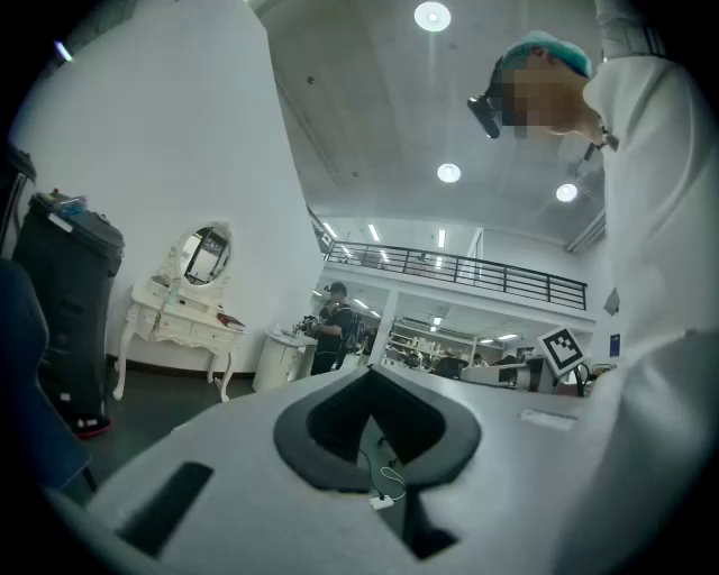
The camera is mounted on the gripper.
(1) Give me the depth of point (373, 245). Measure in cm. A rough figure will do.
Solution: Approx. 507 cm.
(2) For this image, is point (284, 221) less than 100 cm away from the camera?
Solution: No.
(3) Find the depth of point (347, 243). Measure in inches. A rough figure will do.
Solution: Approx. 218 in.
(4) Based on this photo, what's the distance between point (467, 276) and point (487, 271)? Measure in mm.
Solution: Approx. 548 mm.
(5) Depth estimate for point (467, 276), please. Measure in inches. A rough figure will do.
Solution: Approx. 161 in.
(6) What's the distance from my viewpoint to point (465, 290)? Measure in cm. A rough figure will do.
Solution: Approx. 350 cm.
